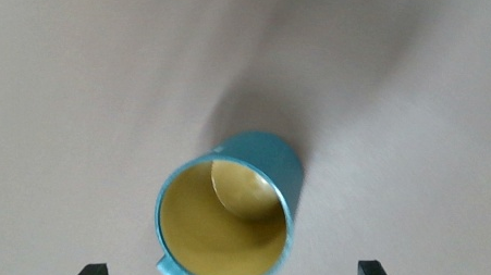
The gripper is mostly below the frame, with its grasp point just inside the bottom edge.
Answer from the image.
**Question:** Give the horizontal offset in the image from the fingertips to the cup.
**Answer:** 14 mm to the left

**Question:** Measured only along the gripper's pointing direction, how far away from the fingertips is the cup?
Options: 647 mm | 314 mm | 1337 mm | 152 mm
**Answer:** 152 mm

